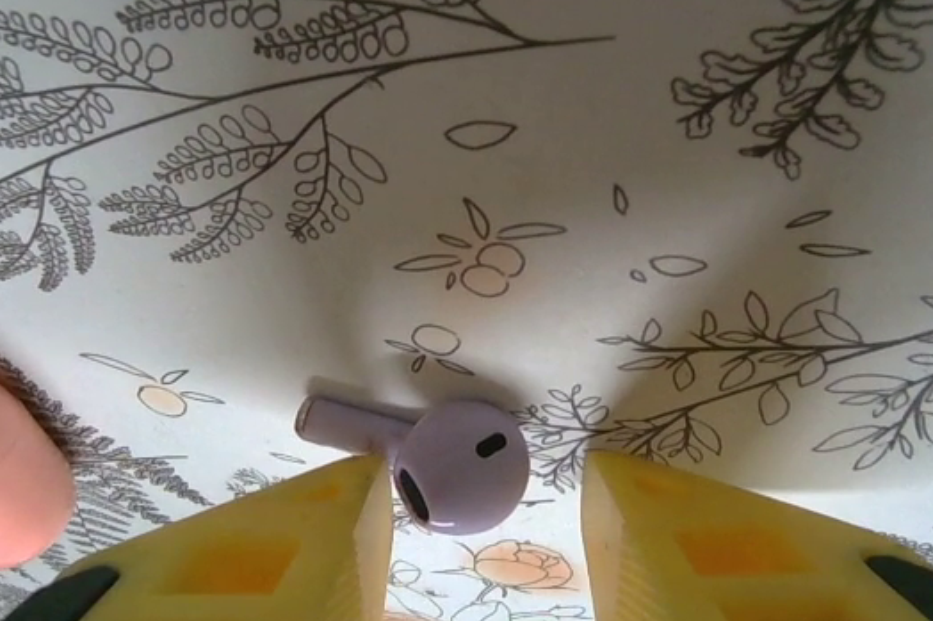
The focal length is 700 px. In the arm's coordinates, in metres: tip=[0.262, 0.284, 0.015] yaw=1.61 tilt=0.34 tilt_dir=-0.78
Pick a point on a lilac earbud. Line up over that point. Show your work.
Lilac earbud: pixel (460, 465)
Where the gripper would land: (487, 483)
Offset right in the image ≈ -0.003 m
Offset up in the image ≈ 0.011 m
Image right, in the arm's axes = (cos(yaw), sin(yaw)) = (cos(1.61), sin(1.61)) = (-0.039, 0.999)
Image up, in the arm's axes = (-sin(yaw), cos(yaw)) = (-0.999, -0.039)
Move = offset right × image right + offset up × image up = -0.003 × (-0.039, 0.999) + 0.011 × (-0.999, -0.039) = (-0.011, -0.003) m
New position = tip + move = (0.262, 0.284) + (-0.011, -0.003) = (0.251, 0.281) m
Distance to move = √((-0.011)² + (-0.003)²) = 0.011 m
Lined up already (within 0.02 m)? 0.011 < 0.02, so yes
